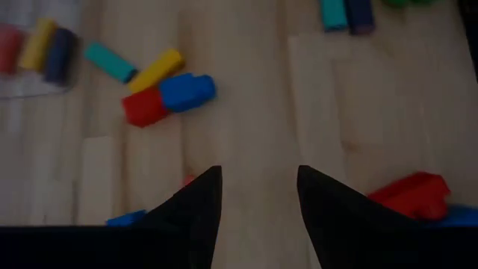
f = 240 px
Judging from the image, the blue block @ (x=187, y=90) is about 0.059 m long.
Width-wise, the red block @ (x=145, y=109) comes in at 0.045 m.
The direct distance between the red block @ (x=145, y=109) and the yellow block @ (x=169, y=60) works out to 0.069 m.
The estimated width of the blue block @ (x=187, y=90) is 0.039 m.
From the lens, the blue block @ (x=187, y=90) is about 0.271 m away.
